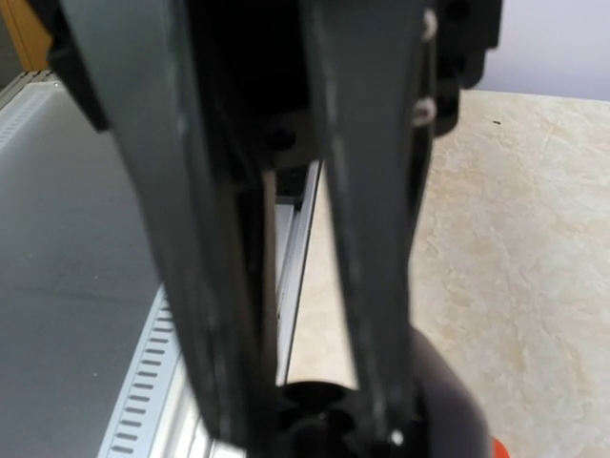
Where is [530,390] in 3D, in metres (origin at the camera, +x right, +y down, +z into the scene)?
(0.178, 0.125, 0.346)

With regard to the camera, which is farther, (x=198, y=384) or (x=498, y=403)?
(x=498, y=403)

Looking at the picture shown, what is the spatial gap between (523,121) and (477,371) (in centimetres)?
39.2

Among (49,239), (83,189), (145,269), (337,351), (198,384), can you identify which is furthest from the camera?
(83,189)

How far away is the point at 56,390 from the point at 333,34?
39.9cm

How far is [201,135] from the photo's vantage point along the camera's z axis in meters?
0.064

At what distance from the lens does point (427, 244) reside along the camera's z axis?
46.3 cm

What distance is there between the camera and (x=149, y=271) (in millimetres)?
456

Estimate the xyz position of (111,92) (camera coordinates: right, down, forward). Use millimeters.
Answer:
(-27, -20, 66)

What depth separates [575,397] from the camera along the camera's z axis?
1.106ft

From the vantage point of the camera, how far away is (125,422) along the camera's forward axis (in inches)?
13.61

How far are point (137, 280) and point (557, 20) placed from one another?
26.28 inches

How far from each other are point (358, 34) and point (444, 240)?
0.427m

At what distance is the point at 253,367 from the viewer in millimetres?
64

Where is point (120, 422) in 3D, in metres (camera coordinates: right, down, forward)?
(-0.138, 0.148, 0.345)

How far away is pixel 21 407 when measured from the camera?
1.159ft

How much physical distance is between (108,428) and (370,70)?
1.197ft

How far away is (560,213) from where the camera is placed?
484mm

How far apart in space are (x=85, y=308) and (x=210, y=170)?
0.415 m

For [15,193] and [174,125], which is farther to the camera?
[15,193]

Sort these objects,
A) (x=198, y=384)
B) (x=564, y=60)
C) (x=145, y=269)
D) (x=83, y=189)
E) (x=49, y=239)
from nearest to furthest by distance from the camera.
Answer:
1. (x=198, y=384)
2. (x=145, y=269)
3. (x=49, y=239)
4. (x=83, y=189)
5. (x=564, y=60)

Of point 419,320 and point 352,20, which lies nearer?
point 352,20

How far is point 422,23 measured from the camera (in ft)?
0.200
